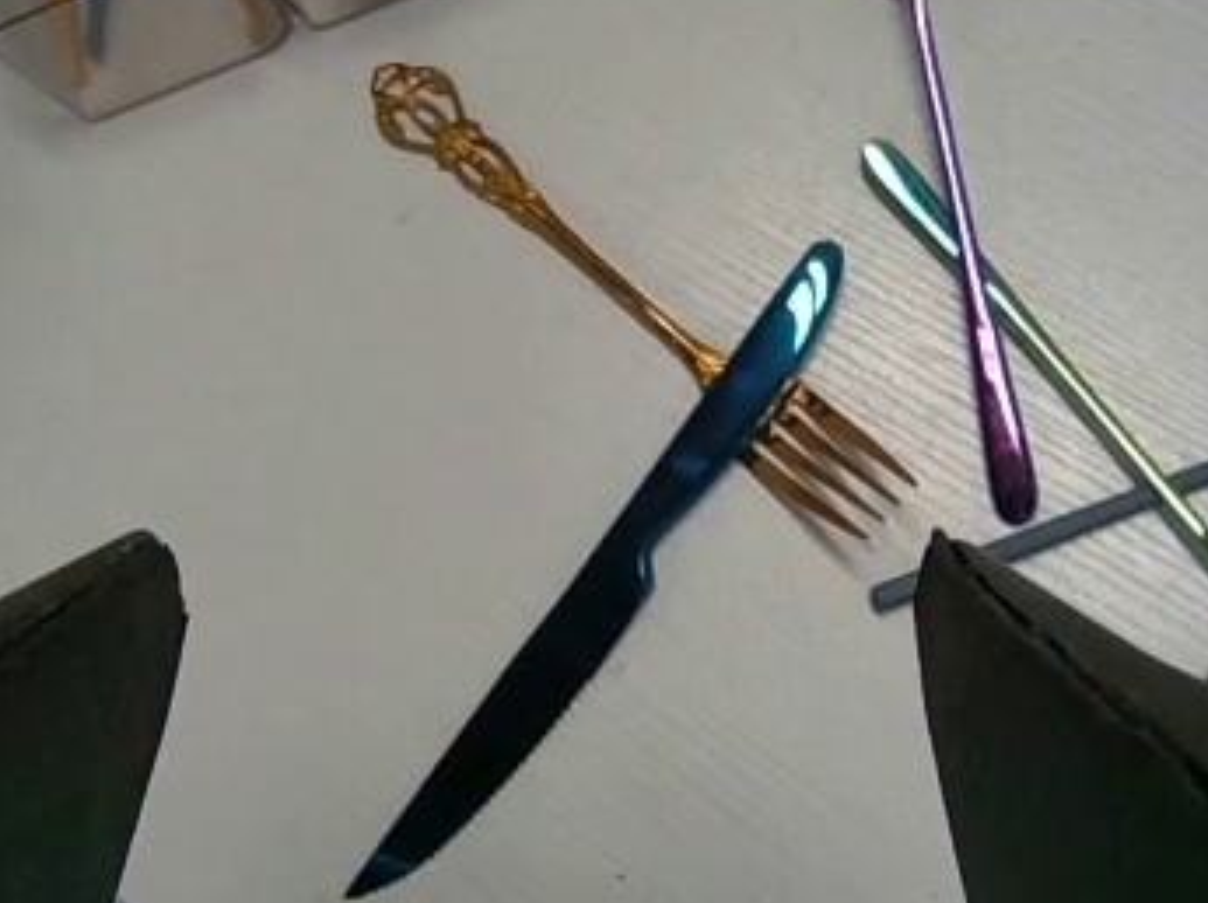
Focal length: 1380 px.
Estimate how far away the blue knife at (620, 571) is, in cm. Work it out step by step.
True size ~ 20.0 cm
Edges: (402, 876), (842, 265)
Size in pixels = sqrt((842 - 402)**2 + (876 - 265)**2) = 753 px
Depth = focal length * true size / size in pixels = 1380 * 20.0 / 753 = 36.7 cm
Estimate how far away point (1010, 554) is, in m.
0.34
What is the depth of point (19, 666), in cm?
10.9
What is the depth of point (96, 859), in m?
0.13
